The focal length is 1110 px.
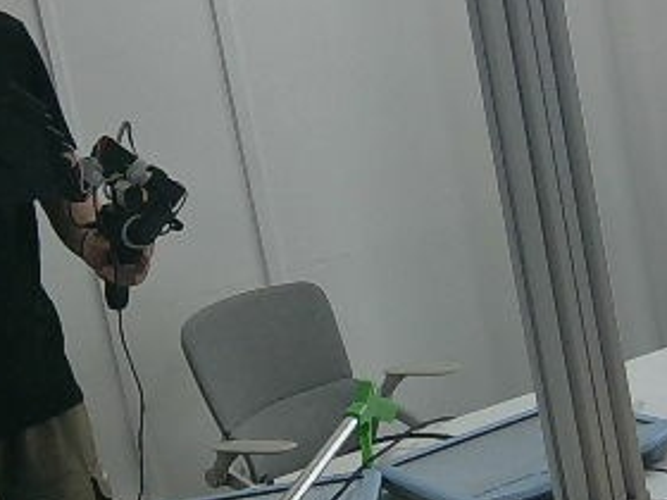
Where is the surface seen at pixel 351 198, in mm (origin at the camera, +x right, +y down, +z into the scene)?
(45, -131, 2856)

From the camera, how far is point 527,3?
28.38 inches

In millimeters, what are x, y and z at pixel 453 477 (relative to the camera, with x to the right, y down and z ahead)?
(133, 252, 1224)

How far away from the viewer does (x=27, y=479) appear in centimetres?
155.9

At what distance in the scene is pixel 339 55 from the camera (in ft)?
9.324

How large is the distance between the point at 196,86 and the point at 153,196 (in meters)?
1.407

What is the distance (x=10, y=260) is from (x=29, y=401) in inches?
8.04

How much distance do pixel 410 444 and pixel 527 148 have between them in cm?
74.1

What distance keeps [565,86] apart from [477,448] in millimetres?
665

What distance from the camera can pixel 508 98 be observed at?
0.729 meters

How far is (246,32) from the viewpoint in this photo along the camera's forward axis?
273.8cm

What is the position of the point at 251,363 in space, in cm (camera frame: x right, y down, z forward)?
(-17.7, 24.3, 236.6)

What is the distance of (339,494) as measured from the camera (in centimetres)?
121.1

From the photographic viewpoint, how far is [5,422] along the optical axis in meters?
1.540

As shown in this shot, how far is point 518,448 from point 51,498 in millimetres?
702

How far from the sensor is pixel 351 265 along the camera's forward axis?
2.859 m

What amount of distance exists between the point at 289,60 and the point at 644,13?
906mm

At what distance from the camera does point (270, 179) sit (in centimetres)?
276.6
